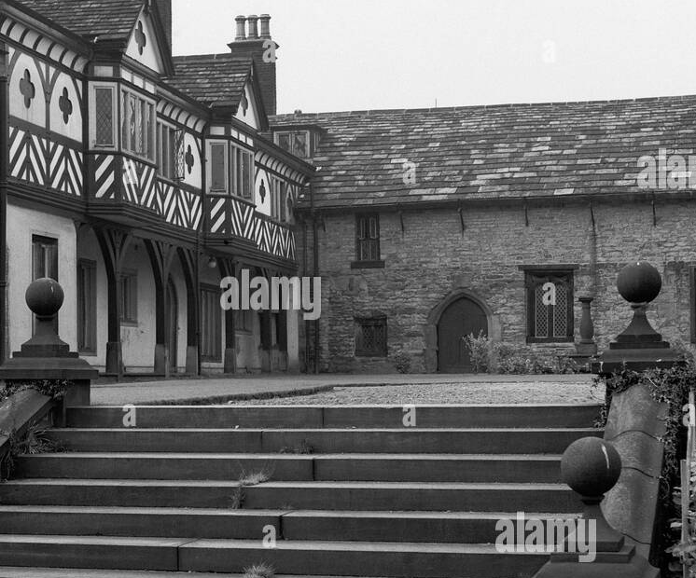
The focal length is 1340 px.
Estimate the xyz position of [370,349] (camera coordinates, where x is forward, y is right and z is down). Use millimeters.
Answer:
(32774, 555, 1471)

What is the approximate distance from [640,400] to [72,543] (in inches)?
144

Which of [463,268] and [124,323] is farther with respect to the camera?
[463,268]

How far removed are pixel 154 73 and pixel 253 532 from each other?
16.7 m

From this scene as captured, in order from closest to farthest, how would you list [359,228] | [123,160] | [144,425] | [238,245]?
[144,425] < [123,160] < [238,245] < [359,228]

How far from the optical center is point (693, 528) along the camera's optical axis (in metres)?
7.70

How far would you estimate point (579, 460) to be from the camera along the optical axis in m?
6.63

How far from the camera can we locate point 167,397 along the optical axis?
38.6 ft

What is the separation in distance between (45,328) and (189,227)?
15854 millimetres

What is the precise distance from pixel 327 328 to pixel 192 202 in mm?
7936

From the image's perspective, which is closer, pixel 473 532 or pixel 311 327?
pixel 473 532

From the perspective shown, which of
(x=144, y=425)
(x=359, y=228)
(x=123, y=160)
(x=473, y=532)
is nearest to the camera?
(x=473, y=532)

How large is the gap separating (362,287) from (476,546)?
25.0 meters

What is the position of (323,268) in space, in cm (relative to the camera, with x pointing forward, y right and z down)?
(3303, -61, -52)

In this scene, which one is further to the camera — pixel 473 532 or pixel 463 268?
pixel 463 268

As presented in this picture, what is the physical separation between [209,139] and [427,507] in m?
19.6

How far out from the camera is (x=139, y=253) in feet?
83.3

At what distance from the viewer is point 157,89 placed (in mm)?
24054

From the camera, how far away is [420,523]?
796 centimetres

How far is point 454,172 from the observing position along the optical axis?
32926 mm

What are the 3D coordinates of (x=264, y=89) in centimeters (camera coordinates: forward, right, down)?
(3640, -227, -539)

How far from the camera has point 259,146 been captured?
29228 millimetres

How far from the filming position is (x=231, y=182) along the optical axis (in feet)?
89.3
